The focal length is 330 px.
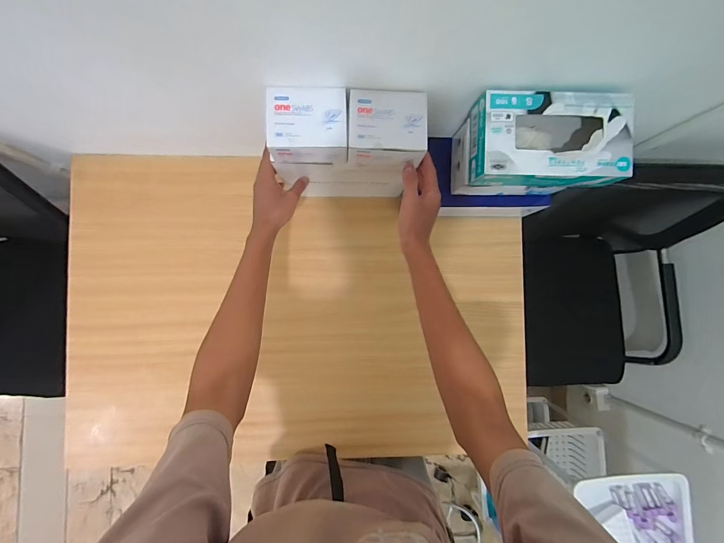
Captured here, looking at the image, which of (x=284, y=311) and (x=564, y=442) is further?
(x=564, y=442)

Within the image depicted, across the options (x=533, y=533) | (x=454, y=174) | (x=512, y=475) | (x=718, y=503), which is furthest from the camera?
(x=718, y=503)

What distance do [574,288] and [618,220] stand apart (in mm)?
272

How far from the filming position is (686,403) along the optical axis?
81.8 centimetres

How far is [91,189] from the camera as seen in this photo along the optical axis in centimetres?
60.4

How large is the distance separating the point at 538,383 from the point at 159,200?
135.7 cm

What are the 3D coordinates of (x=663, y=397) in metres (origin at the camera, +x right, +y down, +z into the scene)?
(0.803, 0.336, 0.867)

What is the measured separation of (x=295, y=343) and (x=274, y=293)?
0.342ft

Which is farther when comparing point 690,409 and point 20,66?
point 690,409

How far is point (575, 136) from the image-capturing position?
477 mm

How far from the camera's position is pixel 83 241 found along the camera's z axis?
2.007ft

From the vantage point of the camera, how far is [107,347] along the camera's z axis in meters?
0.634

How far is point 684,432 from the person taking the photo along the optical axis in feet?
2.651

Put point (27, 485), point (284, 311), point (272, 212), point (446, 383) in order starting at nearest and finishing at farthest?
point (446, 383), point (272, 212), point (284, 311), point (27, 485)

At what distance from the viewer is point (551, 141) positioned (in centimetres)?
47.4

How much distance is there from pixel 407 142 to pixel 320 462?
54.0cm

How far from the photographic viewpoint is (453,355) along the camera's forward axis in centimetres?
39.8

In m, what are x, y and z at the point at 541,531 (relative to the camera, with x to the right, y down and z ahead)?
(0.138, 0.200, 0.250)

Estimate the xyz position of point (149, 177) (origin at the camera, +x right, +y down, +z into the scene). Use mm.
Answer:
(-426, -187, 651)

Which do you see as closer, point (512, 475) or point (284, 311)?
point (512, 475)

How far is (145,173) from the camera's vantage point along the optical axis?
646mm

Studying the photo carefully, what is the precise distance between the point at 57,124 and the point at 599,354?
1519mm

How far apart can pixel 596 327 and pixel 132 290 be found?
1.269 m
